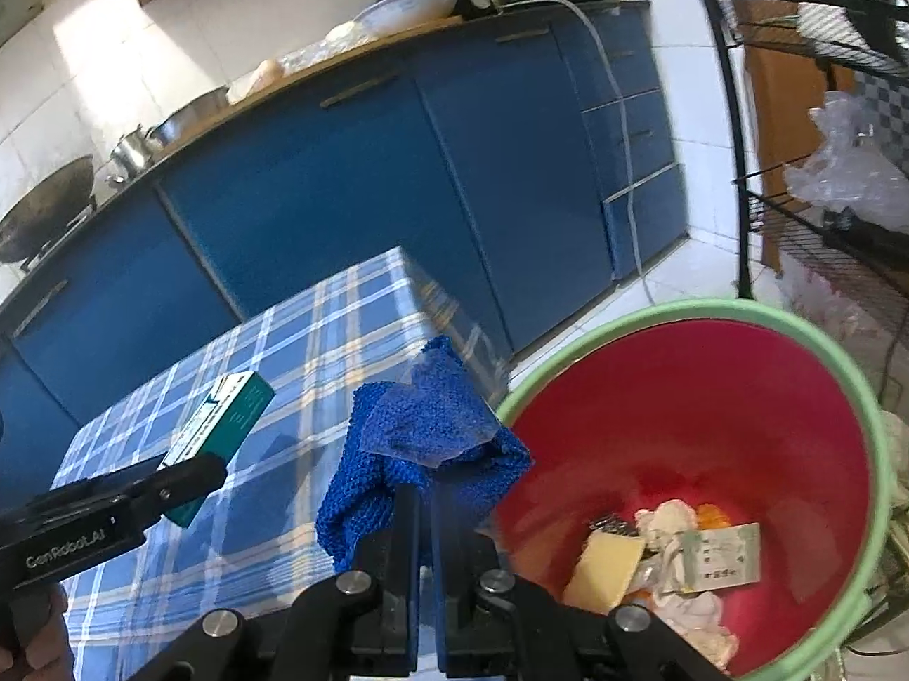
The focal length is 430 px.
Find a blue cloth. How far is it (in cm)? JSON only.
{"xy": [357, 505], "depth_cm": 12.4}
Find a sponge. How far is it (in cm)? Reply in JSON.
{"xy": [603, 576], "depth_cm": 32.8}
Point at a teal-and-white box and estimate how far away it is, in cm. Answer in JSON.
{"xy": [239, 398], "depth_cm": 20.7}
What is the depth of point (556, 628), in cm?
6.4
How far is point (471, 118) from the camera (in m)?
0.708
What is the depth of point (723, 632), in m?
0.261
